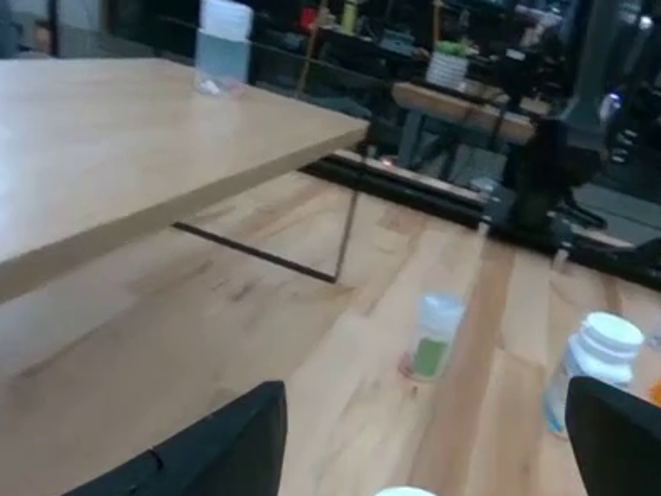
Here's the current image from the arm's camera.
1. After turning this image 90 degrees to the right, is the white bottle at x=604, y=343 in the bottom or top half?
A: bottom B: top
A
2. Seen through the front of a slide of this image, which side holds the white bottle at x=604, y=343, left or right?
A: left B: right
B
